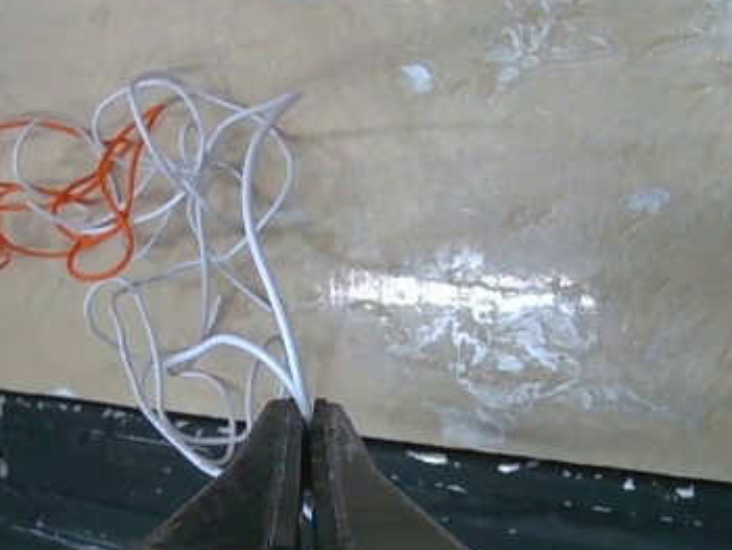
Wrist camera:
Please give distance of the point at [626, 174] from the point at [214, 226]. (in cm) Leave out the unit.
13.5
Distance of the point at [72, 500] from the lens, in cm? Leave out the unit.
34.0
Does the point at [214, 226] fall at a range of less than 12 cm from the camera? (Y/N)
N
